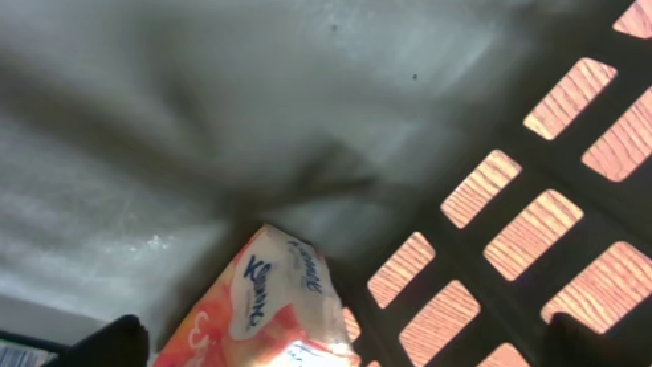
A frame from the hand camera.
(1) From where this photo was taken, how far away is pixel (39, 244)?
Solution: ~13.5 centimeters
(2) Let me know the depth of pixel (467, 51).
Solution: ~13.6 centimeters
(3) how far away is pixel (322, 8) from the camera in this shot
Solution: ~12.0 centimeters
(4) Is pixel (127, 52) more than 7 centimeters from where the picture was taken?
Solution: Yes
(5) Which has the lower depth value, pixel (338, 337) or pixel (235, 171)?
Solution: Pixel (338, 337)
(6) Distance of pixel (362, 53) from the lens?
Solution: ~12.9 centimeters
